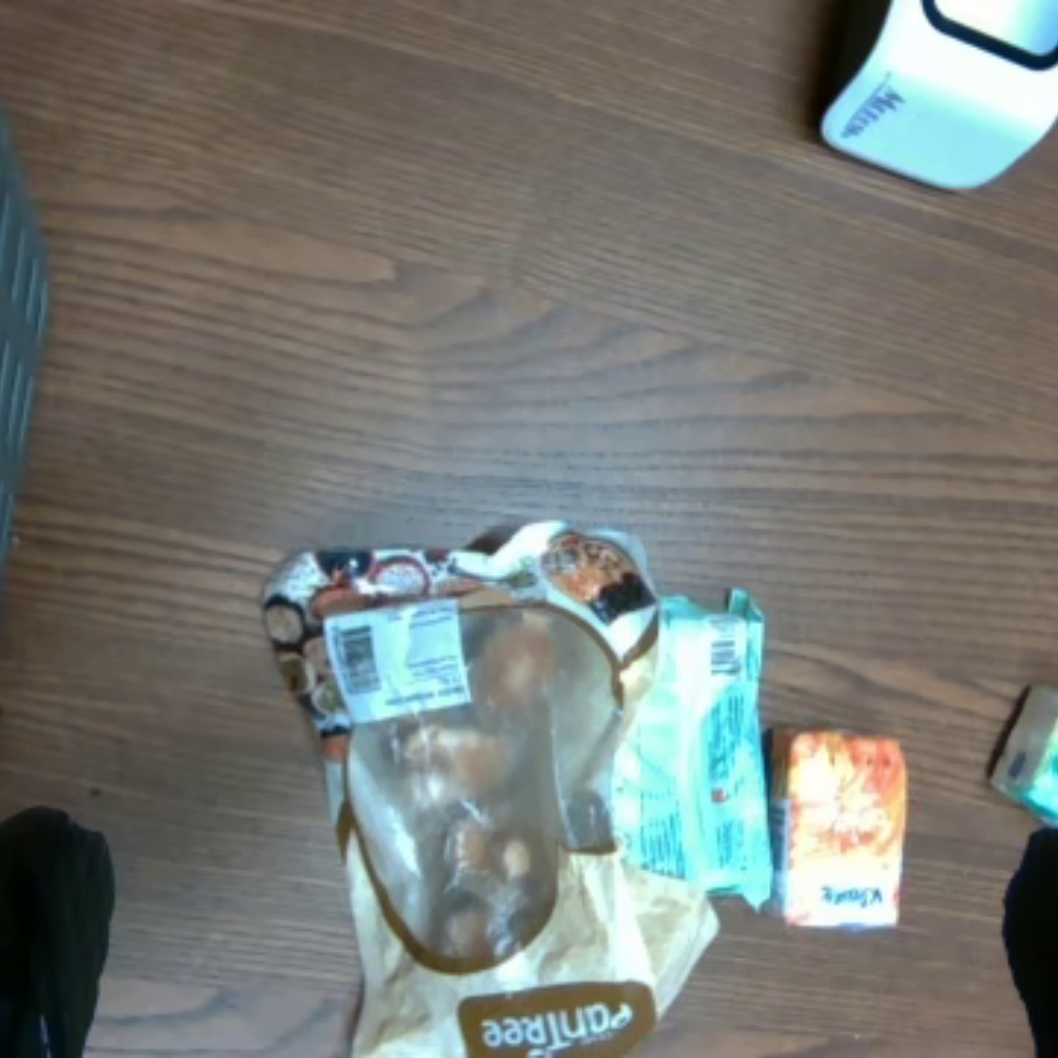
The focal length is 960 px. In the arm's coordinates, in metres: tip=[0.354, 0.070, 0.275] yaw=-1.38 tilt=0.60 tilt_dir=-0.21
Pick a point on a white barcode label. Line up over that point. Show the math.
White barcode label: at (392, 648)
Going straight down, the gripper lands at: (360, 689)
Gap right in the picture ~ 0.010 m
Gap up in the picture ~ 0.014 m
Picture right, in the arm's axes = (cos(yaw), sin(yaw)) = (cos(-1.38), sin(-1.38)) = (0.190, -0.982)
Picture up, in the arm's axes = (-sin(yaw), cos(yaw)) = (0.982, 0.190)
Move = gap right * picture right + gap up * picture up = 0.010 * (0.190, -0.982) + 0.014 * (0.982, 0.190) = (0.016, -0.007) m
Goal = tip + move = (0.354, 0.070) + (0.016, -0.007) = (0.370, 0.063) m
Distance to move = sqrt(0.016**2 + (-0.007)**2) = 0.017 m
Lined up already (within 0.02 m)? 0.017 < 0.02, so yes
